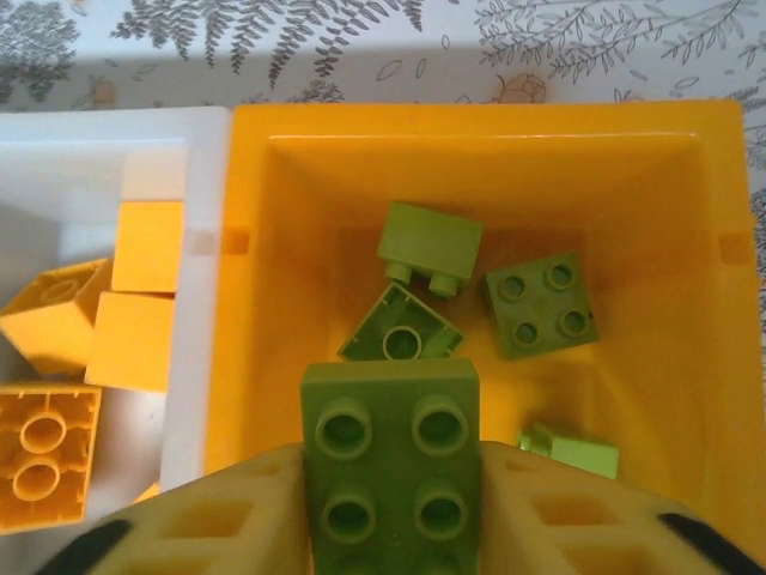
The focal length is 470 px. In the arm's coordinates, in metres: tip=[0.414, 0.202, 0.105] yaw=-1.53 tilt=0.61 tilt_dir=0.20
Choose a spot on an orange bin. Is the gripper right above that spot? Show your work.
Orange bin: at (631, 186)
Spot straight below the gripper: (392, 465)
Error right in the picture ≈ 0.064 m
Error up in the picture ≈ 0.067 m
Picture right, in the arm's axes = (cos(yaw), sin(yaw)) = (cos(-1.53), sin(-1.53)) = (0.041, -0.999)
Picture up, in the arm's axes = (-sin(yaw), cos(yaw)) = (0.999, 0.041)
Move = error right * picture right + error up * picture up = 0.064 * (0.041, -0.999) + 0.067 * (0.999, 0.041) = (0.070, -0.061) m
New position = tip + move = (0.414, 0.202) + (0.070, -0.061) = (0.484, 0.141) m
Length of the move = sqrt(0.070^2 + (-0.061)^2) = 0.093 m
Lined up (within 0.02 m)? 0.093 >= 0.02, so no
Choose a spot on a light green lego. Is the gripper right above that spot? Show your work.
Light green lego: at (432, 244)
Spot straight below the gripper: (392, 465)
Error right in the picture ≈ 0.008 m
Error up in the picture ≈ 0.058 m
Picture right, in the arm's axes = (cos(yaw), sin(yaw)) = (cos(-1.53), sin(-1.53)) = (0.041, -0.999)
Picture up, in the arm's axes = (-sin(yaw), cos(yaw)) = (0.999, 0.041)
Move = error right * picture right + error up * picture up = 0.008 * (0.041, -0.999) + 0.058 * (0.999, 0.041) = (0.058, -0.006) m
New position = tip + move = (0.414, 0.202) + (0.058, -0.006) = (0.472, 0.196) m
Length of the move = sqrt(0.058^2 + (-0.006)^2) = 0.058 m
Lined up (within 0.02 m)? 0.058 >= 0.02, so no
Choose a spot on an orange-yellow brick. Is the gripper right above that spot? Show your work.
Orange-yellow brick: at (46, 322)
Spot straight below the gripper: (392, 465)
Error right in the picture ≈ -0.130 m
Error up in the picture ≈ 0.037 m
Picture right, in the arm's axes = (cos(yaw), sin(yaw)) = (cos(-1.53), sin(-1.53)) = (0.041, -0.999)
Picture up, in the arm's axes = (-sin(yaw), cos(yaw)) = (0.999, 0.041)
Move = error right * picture right + error up * picture up = -0.130 * (0.041, -0.999) + 0.037 * (0.999, 0.041) = (0.032, 0.131) m
New position = tip + move = (0.414, 0.202) + (0.032, 0.131) = (0.446, 0.333) m
Length of the move = sqrt(0.032^2 + 0.131^2) = 0.135 m
Lined up (within 0.02 m)? 0.135 >= 0.02, so no
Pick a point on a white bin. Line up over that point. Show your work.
White bin: at (70, 164)
Spot straight below the gripper: (392, 465)
Error right in the picture ≈ -0.092 m
Error up in the picture ≈ 0.078 m
Picture right, in the arm's axes = (cos(yaw), sin(yaw)) = (cos(-1.53), sin(-1.53)) = (0.041, -0.999)
Picture up, in the arm's axes = (-sin(yaw), cos(yaw)) = (0.999, 0.041)
Move = error right * picture right + error up * picture up = -0.092 * (0.041, -0.999) + 0.078 * (0.999, 0.041) = (0.074, 0.095) m
New position = tip + move = (0.414, 0.202) + (0.074, 0.095) = (0.488, 0.297) m
Length of the move = sqrt(0.074^2 + 0.095^2) = 0.120 m
Lined up before the move (within 0.02 m)? 0.120 >= 0.02, so no
